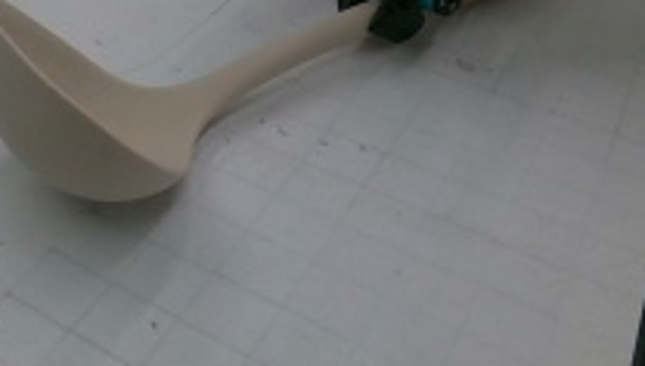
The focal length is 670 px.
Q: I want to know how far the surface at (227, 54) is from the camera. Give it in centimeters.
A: 28.9
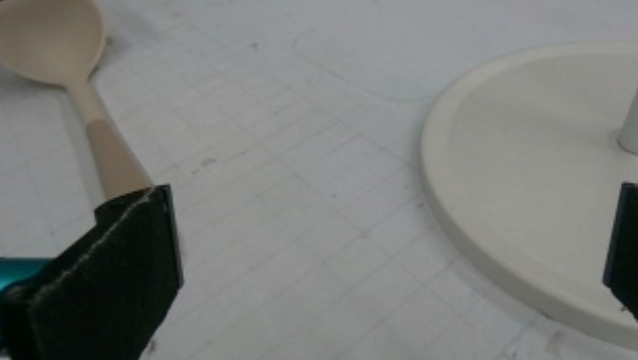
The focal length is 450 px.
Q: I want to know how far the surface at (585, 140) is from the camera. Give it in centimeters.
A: 21.5
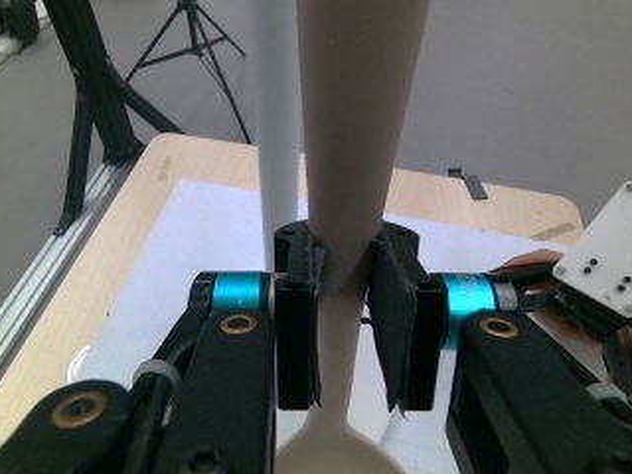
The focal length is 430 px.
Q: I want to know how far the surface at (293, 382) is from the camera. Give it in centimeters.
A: 8.3
